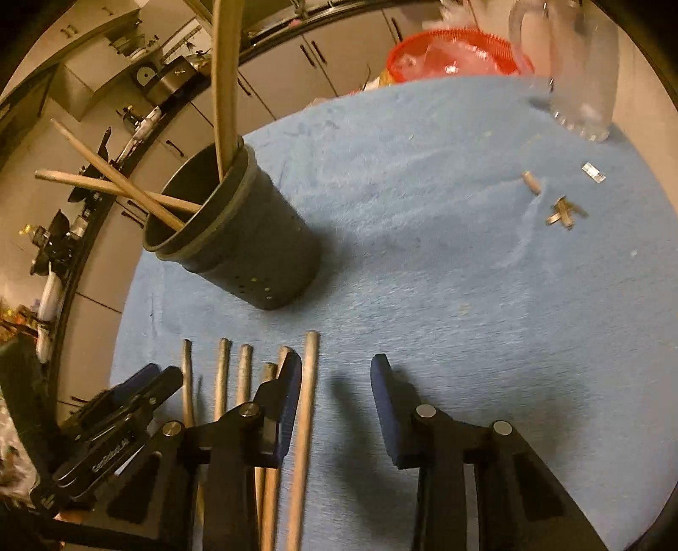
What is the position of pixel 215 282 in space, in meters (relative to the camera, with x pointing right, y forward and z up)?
(-0.074, 0.150, 0.006)

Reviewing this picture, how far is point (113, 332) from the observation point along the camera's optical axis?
0.703 metres

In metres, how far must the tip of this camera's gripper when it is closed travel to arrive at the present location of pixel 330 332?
0.036

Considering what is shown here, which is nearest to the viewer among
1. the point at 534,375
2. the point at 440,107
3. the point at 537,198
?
the point at 534,375

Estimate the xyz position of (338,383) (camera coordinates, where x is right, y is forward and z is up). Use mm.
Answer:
(2, 149, -54)

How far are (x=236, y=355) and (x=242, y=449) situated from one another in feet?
0.441

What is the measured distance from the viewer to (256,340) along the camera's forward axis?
18.4 cm

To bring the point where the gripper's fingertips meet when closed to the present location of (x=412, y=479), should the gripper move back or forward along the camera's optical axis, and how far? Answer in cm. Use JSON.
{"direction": "back", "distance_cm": 1.9}

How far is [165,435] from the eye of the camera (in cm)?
6.1

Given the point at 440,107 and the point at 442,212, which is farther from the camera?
the point at 440,107

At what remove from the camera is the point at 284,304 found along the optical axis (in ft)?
0.607

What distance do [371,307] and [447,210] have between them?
0.286 ft

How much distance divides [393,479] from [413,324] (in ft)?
0.300

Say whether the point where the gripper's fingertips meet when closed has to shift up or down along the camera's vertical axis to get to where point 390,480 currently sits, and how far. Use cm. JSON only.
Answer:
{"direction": "down", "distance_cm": 6.8}

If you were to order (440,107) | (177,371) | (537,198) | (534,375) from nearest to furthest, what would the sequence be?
(534,375) → (537,198) → (177,371) → (440,107)

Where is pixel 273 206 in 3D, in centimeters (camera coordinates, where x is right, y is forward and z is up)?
(-3.4, 13.8, 4.9)

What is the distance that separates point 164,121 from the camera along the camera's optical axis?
0.870 m

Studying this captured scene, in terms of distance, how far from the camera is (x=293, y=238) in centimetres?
15.8

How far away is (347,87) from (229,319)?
4.279ft

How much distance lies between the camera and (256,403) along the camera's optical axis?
8.3cm

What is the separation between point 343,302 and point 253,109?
1.453 m

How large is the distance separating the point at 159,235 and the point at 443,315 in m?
0.179

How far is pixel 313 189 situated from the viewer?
222 millimetres

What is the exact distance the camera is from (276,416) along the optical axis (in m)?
0.079

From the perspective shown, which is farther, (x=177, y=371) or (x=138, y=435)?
(x=177, y=371)

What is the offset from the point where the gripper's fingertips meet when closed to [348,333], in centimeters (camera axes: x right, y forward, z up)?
(0.8, 2.9, 1.1)
